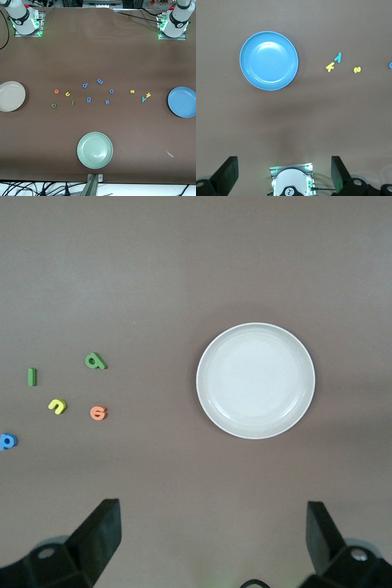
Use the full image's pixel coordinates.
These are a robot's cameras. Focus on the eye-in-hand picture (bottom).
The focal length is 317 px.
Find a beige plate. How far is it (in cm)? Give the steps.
Location: (256, 382)
Edges: (196, 380), (315, 380)
Span in the image = 315 - 196 = 119 px
True span ≈ 20.0 cm
Depth = focal length · true span / span in the image = 317 · 20.0 / 119 = 53.3 cm
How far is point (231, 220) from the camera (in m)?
0.496
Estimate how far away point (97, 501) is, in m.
0.607
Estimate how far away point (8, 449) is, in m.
0.582
